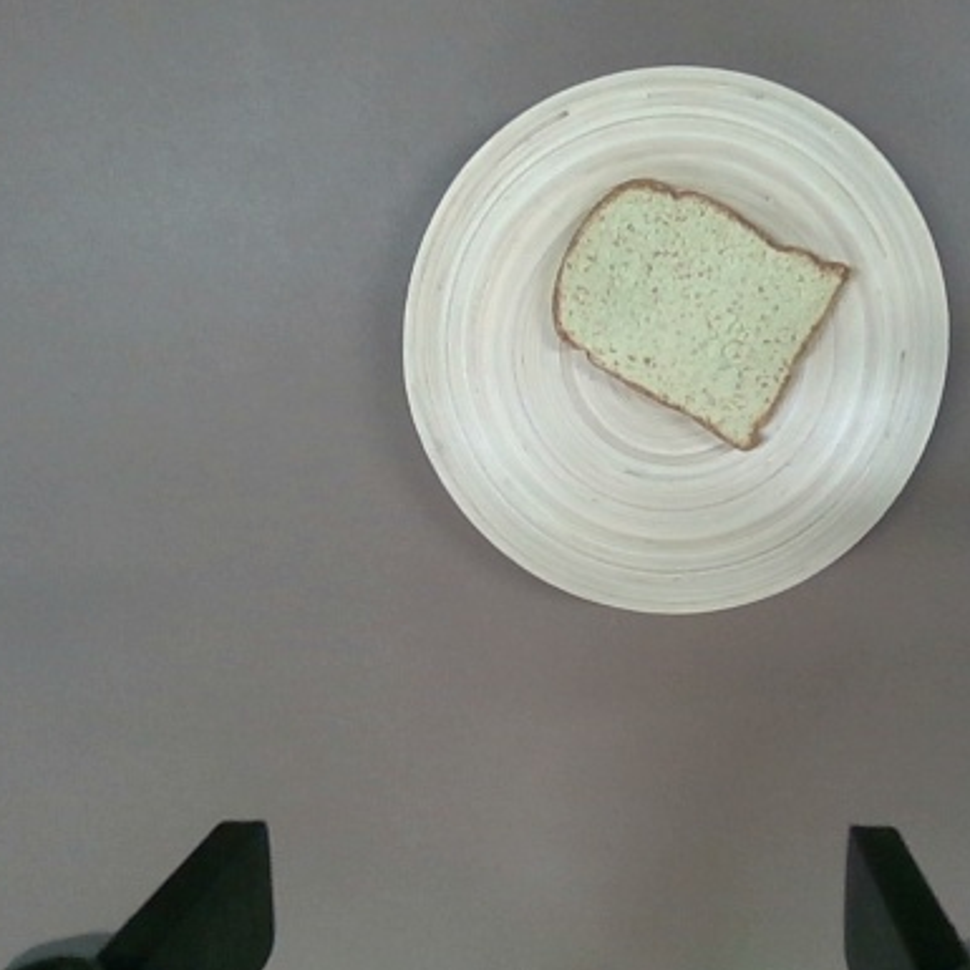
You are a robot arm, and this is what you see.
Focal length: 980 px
Let me check the distance from the bread at (696, 311) to the plate at (563, 477).
A) 6.6 centimetres B) 3.5 centimetres C) 12.5 centimetres
Answer: C)
Estimate the bread at (696, 311)'s real width, not how big it looks in the image.
A) 14.3 centimetres B) 27.6 centimetres C) 7.4 centimetres D) 53.4 centimetres
Answer: A)
Estimate depth: the plate at (563, 477).
A) 36.1 centimetres B) 94.3 centimetres C) 58.4 centimetres
Answer: C)
